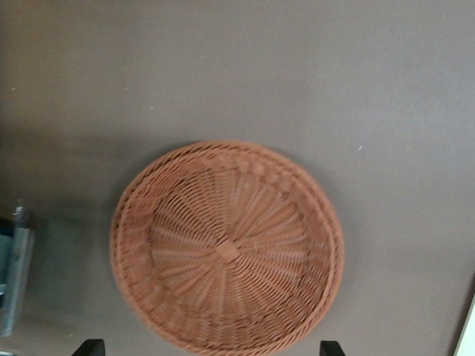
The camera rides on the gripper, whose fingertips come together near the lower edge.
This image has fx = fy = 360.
From the end effector fingertips to the basket seen at (226, 250) it is 0.327 m.
